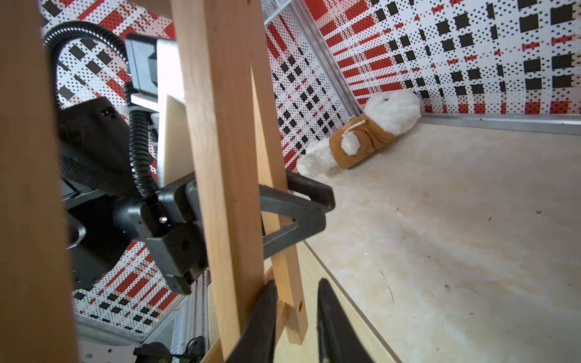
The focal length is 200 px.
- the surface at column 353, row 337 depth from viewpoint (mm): 65
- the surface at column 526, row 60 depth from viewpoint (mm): 329
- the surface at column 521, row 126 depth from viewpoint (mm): 348
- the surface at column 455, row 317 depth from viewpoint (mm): 248
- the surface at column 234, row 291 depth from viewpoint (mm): 71
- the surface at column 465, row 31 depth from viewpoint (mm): 356
